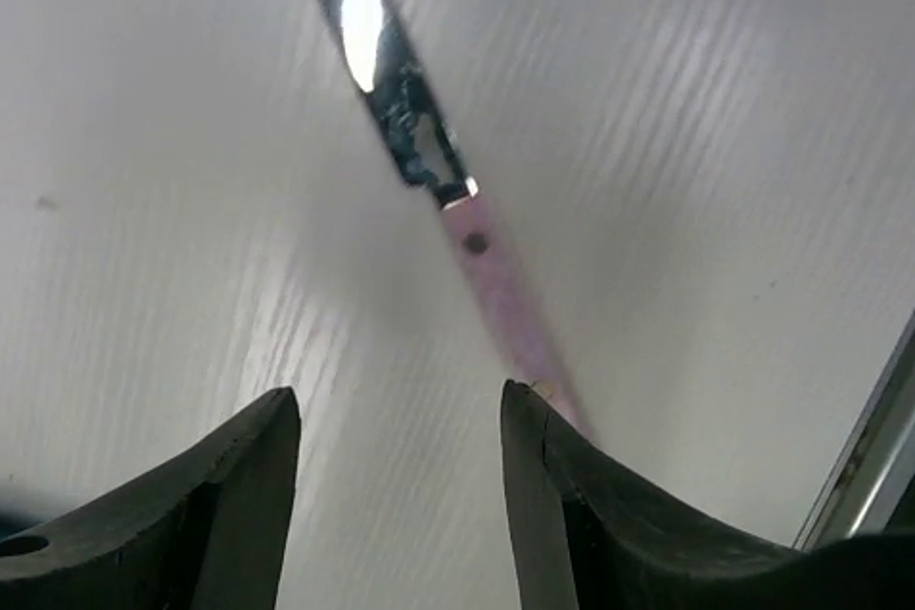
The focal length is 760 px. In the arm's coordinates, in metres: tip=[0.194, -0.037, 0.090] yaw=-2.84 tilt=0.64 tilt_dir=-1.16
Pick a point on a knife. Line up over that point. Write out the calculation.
Knife: at (380, 62)
Spot straight below the gripper: (428, 319)
Gap right in the picture ≈ -0.012 m
Gap up in the picture ≈ 0.070 m
Picture right, in the arm's axes = (cos(yaw), sin(yaw)) = (cos(-2.84), sin(-2.84)) = (-0.955, -0.297)
Picture up, in the arm's axes = (-sin(yaw), cos(yaw)) = (0.297, -0.955)
Move = gap right · picture right + gap up · picture up = -0.012 · (-0.955, -0.297) + 0.070 · (0.297, -0.955) = (0.032, -0.063) m
Target = tip + move = (0.194, -0.037) + (0.032, -0.063) = (0.226, -0.100) m
Distance to move = √(0.032² + (-0.063)²) = 0.071 m
Lined up already (within 0.02 m)? 0.071 ≥ 0.02, so no
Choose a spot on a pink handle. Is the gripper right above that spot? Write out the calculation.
Pink handle: at (488, 263)
Spot straight below the gripper: (428, 319)
Gap right in the picture ≈ 0.016 m
Gap up in the picture ≈ 0.016 m
Picture right, in the arm's axes = (cos(yaw), sin(yaw)) = (cos(-2.84), sin(-2.84)) = (-0.955, -0.297)
Picture up, in the arm's axes = (-sin(yaw), cos(yaw)) = (0.297, -0.955)
Move = gap right · picture right + gap up · picture up = 0.016 · (-0.955, -0.297) + 0.016 · (0.297, -0.955) = (-0.011, -0.020) m
Target = tip + move = (0.194, -0.037) + (-0.011, -0.020) = (0.183, -0.057) m
Distance to move = √((-0.011)² + (-0.020)²) = 0.023 m
Lined up (within 0.02 m)? 0.023 ≥ 0.02, so no
